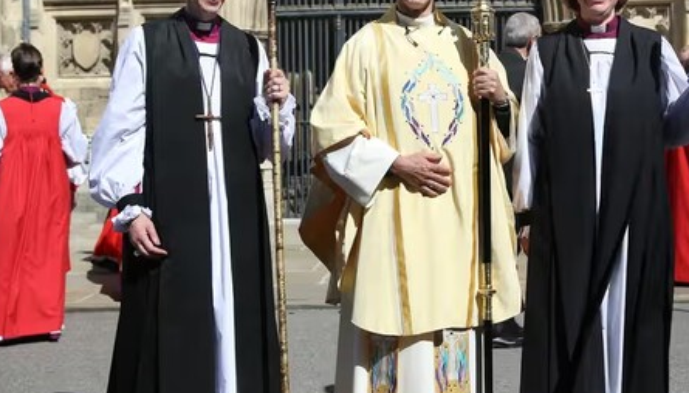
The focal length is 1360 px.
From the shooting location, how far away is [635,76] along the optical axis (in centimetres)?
472

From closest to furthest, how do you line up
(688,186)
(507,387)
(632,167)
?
1. (632,167)
2. (507,387)
3. (688,186)

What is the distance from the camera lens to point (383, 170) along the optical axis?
15.2ft

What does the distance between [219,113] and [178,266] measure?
58 cm

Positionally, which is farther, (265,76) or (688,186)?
(688,186)

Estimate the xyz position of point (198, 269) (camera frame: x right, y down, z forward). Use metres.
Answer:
(-0.52, 0.26, 4.88)

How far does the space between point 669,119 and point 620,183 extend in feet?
1.22

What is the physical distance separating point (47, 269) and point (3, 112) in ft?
3.28

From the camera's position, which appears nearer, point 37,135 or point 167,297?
point 167,297

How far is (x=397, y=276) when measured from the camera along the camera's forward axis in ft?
15.4

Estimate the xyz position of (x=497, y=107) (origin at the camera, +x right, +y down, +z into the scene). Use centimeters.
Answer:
(53, -31, 470)

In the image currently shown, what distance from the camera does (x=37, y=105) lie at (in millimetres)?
8388

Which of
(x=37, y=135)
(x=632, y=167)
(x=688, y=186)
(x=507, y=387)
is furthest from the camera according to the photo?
(x=688, y=186)

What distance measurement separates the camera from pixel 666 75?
4.81 meters

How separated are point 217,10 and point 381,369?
57.9 inches

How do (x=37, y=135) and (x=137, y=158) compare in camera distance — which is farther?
(x=37, y=135)

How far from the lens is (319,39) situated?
1497cm

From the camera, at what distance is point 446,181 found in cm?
470

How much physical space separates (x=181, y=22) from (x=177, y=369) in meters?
1.26

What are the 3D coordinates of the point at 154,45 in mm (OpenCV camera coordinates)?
(-689, -546, 4918)

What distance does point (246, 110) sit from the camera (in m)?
5.03

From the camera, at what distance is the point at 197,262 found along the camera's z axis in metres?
4.88

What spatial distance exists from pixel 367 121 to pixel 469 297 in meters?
0.72
